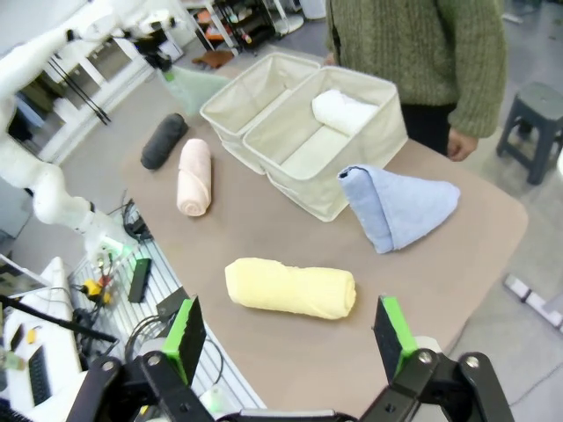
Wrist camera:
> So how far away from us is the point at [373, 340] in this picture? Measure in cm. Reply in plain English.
The distance between the lens and the point at [373, 340] is 49.1 centimetres.
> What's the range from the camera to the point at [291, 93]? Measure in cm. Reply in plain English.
The depth of the point at [291, 93] is 67.7 centimetres.
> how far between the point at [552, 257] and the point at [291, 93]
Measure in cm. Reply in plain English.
distance from the point at [552, 257] to the point at [291, 93] is roughly 144.5 centimetres
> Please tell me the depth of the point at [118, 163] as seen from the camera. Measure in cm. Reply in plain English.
The point at [118, 163] lies at roughly 292.9 centimetres from the camera.
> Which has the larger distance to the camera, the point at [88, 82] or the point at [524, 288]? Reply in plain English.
Between the point at [88, 82] and the point at [524, 288], the more distant from the lens is the point at [88, 82].
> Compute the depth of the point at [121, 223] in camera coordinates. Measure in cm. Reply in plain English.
The camera depth at the point at [121, 223] is 112.5 centimetres.
